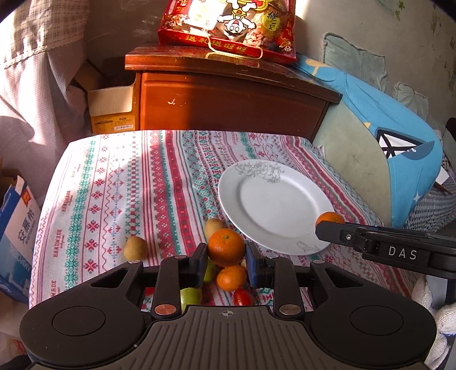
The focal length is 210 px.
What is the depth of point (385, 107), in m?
0.330
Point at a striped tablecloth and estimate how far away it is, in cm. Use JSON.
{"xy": [113, 182], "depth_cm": 29.8}
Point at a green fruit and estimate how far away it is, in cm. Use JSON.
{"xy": [190, 296], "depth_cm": 18.9}
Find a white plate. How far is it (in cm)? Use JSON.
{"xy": [273, 205], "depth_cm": 33.6}
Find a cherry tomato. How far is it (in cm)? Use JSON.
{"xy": [242, 297], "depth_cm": 20.6}
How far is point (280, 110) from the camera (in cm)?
45.8
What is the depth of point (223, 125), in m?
0.453
